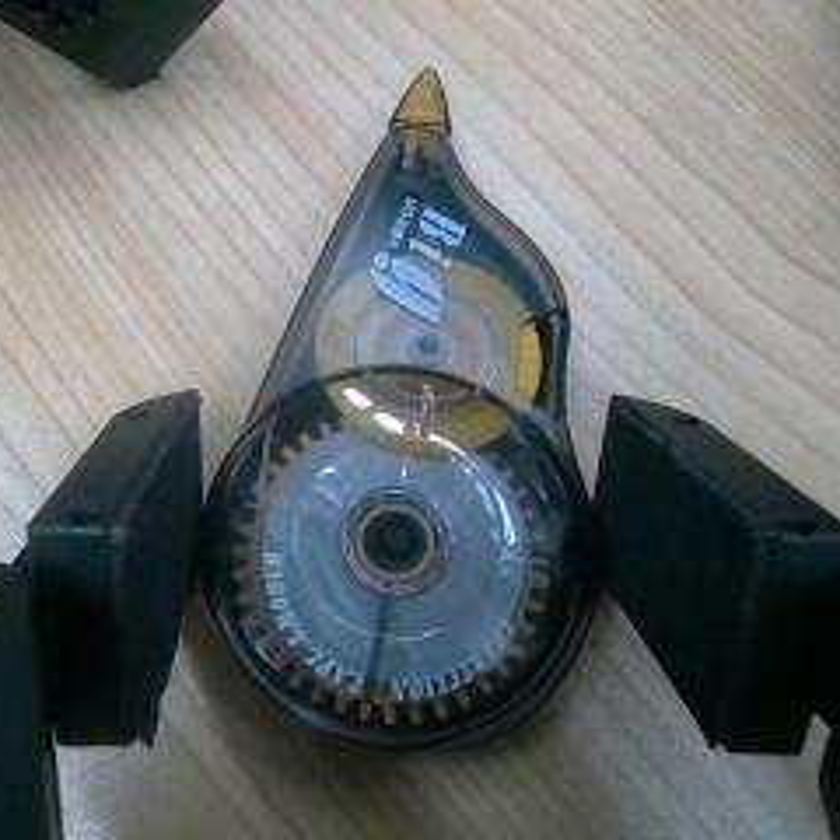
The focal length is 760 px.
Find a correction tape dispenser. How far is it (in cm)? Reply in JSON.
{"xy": [407, 509], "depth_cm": 8.2}
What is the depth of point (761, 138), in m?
0.133
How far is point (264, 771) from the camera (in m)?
0.096
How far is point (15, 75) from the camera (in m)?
0.139
